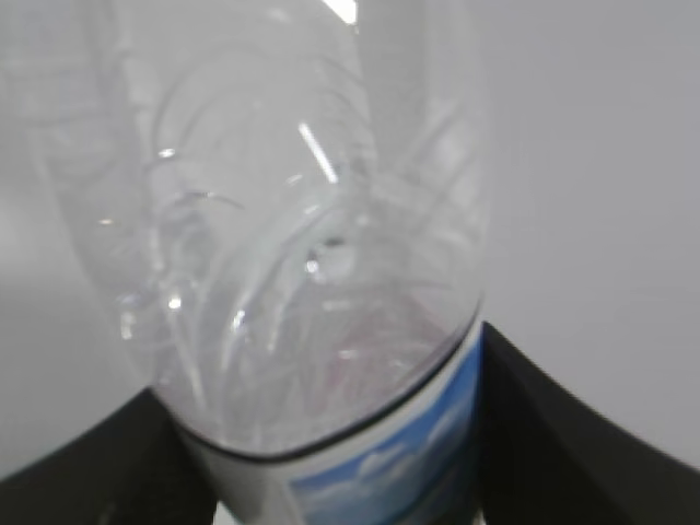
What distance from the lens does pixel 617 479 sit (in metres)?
0.065

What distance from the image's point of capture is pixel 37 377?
0.226 metres

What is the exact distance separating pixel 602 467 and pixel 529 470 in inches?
0.47

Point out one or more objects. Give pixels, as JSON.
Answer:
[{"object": "bottle", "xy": [296, 251]}]

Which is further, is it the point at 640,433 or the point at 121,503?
the point at 640,433

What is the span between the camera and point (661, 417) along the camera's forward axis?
1.000 ft

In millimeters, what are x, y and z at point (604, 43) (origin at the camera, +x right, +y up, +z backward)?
(156, 124, -336)

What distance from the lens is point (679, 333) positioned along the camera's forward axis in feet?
1.009

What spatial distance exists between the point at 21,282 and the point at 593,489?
229 millimetres

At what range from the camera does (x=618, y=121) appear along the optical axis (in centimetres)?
32.9

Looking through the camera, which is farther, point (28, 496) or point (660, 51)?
point (660, 51)

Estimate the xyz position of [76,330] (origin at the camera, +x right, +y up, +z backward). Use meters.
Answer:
(-0.126, -0.040, -0.246)

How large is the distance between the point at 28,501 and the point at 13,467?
0.633 ft

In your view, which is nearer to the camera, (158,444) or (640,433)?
(158,444)

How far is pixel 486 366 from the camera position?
0.317 ft

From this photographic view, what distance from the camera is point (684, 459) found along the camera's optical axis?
0.295m

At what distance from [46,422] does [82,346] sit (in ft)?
0.116

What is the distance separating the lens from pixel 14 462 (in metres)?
0.215
